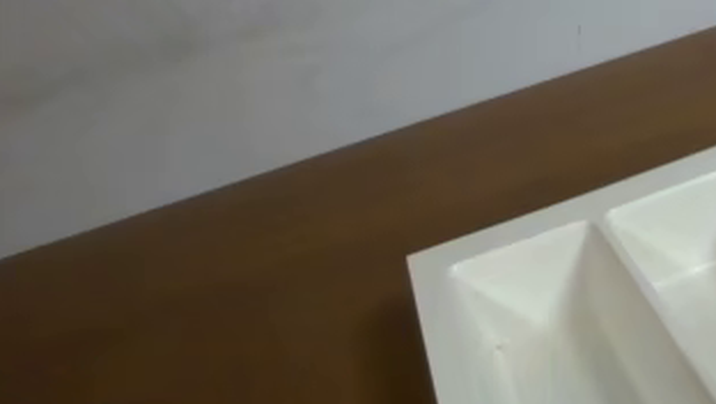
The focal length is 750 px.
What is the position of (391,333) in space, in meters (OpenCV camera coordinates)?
(0.019, 0.070, 0.401)

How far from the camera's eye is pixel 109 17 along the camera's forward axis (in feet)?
1.92

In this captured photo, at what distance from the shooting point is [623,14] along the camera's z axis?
0.57 metres

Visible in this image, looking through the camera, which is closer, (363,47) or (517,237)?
(517,237)

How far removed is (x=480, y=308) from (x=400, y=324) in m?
0.06

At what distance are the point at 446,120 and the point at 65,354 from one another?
1.040ft

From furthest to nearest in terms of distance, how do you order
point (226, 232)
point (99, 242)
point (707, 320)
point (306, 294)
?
point (99, 242) → point (226, 232) → point (306, 294) → point (707, 320)

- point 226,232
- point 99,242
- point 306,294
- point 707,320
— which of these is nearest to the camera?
point 707,320

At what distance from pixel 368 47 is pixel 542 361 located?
1.052 ft

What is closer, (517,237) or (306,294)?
(517,237)

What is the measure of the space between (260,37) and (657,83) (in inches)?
11.96

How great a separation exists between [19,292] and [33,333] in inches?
3.08

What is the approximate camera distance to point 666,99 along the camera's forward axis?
503mm

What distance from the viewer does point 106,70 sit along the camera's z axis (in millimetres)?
602

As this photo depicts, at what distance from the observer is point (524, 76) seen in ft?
1.96

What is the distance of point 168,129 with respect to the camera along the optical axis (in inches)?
24.51

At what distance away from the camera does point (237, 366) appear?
42.9cm

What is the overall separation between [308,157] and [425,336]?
34.1cm

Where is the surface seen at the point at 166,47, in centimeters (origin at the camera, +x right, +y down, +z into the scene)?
(-14.2, -11.8, 59.3)

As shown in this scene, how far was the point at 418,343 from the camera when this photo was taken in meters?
0.39

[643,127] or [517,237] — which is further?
[643,127]

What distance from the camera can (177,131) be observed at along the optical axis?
623 mm

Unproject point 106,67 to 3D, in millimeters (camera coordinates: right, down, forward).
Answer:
(-187, -103, 601)
